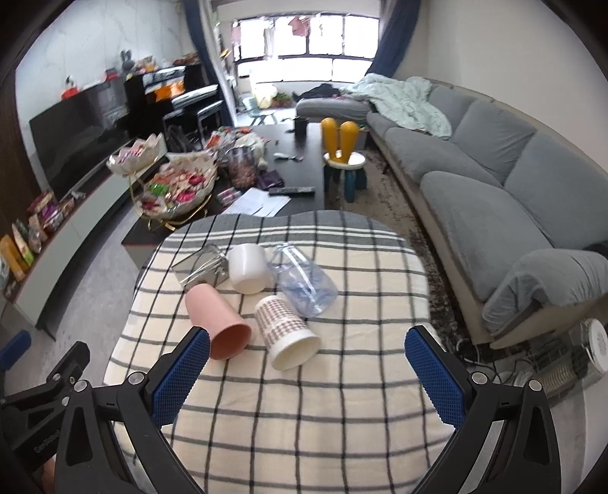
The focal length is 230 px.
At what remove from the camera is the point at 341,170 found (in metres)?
1.381

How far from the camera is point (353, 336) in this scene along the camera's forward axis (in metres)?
0.346

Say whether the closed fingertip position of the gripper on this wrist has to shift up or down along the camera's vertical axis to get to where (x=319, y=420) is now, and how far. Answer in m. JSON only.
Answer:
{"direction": "down", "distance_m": 0.175}

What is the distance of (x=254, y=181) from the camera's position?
0.811 metres

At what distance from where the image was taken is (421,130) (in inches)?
57.04

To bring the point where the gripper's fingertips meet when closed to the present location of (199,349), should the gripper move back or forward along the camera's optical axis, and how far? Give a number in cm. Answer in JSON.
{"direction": "back", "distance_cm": 3.4}

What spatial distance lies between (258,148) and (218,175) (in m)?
0.214

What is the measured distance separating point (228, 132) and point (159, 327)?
3.747 feet

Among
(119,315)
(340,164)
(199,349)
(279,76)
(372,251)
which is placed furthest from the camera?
(279,76)

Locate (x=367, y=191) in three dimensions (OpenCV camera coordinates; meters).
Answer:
(0.419, -0.493, 1.559)

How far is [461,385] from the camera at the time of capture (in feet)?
0.200

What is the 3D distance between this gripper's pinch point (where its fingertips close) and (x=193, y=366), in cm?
6.7

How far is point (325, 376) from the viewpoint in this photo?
305mm

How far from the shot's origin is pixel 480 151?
3.725ft

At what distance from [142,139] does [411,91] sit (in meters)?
2.734

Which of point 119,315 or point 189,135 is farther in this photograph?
point 189,135

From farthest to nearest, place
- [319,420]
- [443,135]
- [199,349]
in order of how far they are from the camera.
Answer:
1. [443,135]
2. [319,420]
3. [199,349]

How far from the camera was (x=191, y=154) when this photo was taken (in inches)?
28.29

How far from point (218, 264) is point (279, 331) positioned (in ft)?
0.559

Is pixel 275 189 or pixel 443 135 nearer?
pixel 275 189

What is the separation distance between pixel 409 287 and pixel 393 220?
1.029 metres

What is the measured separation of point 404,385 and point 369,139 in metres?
2.356

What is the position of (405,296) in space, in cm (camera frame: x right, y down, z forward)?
(17.5, 6.3, 39.1)

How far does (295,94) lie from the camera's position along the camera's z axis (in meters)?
2.411

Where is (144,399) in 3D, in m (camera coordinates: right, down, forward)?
(-0.055, 0.047, 0.055)

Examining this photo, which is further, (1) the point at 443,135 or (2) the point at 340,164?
(1) the point at 443,135

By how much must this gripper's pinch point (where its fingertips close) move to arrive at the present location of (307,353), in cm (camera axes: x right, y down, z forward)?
(-0.1, 9.3, 18.3)
